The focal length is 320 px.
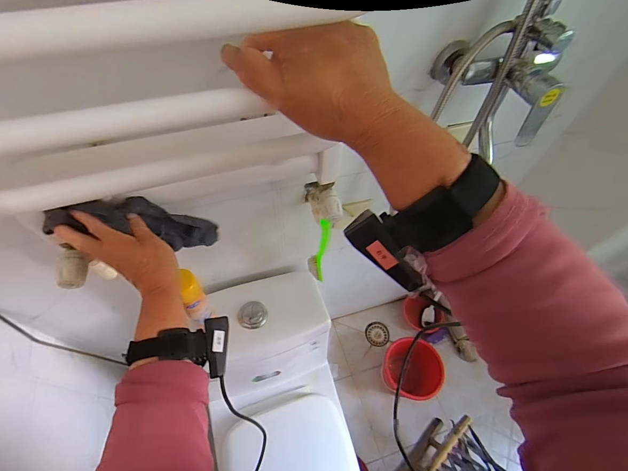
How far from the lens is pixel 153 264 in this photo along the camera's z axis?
385 millimetres

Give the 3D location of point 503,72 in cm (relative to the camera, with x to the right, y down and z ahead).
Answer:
(26.9, -23.2, 46.0)

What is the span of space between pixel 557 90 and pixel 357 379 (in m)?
1.21

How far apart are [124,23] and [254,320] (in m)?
0.69

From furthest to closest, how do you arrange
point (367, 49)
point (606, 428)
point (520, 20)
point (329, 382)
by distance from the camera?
point (329, 382), point (520, 20), point (367, 49), point (606, 428)

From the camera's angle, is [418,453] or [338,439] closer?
[338,439]

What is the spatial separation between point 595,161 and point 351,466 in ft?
3.19

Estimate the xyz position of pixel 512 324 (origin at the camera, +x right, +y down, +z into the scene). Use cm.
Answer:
(12.2, 5.5, 20.0)

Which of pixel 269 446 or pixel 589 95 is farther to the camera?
pixel 269 446

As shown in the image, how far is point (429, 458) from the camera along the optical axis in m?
1.04

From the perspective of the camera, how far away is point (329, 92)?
0.22 metres

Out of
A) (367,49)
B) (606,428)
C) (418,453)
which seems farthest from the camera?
(418,453)

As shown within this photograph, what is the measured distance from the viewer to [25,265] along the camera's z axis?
0.66 m

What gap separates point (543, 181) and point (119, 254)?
3.456ft

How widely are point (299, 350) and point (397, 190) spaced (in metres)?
0.71

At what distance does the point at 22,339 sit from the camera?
2.277 ft

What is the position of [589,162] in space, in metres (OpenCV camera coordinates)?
(0.684, -0.181, 0.805)

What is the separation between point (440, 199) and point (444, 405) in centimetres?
133.0

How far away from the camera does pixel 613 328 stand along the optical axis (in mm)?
178

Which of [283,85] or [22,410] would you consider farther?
[22,410]

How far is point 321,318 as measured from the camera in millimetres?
810

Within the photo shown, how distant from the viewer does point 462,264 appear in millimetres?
209

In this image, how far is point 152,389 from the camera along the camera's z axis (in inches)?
12.59
